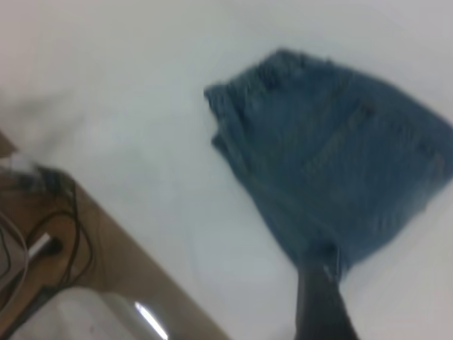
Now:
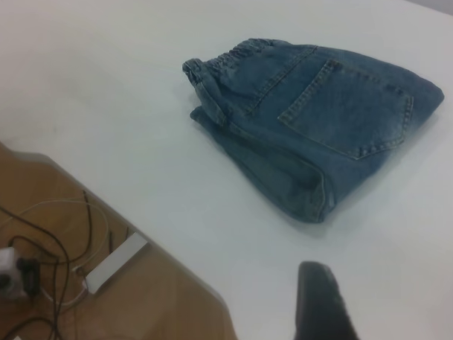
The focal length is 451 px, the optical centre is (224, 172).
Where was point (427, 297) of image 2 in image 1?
out of view
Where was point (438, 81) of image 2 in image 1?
out of view
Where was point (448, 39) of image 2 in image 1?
out of view
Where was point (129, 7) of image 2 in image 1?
out of view
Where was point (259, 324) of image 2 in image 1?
out of view
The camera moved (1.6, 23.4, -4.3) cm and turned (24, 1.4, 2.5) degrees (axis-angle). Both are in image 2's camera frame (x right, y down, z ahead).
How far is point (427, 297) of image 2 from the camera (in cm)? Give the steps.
Match in image 1: out of view, so can't triangulate
Depth ~ 37.9 cm
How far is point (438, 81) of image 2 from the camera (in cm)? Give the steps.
Match in image 1: out of view, so can't triangulate
Depth ~ 54.0 cm
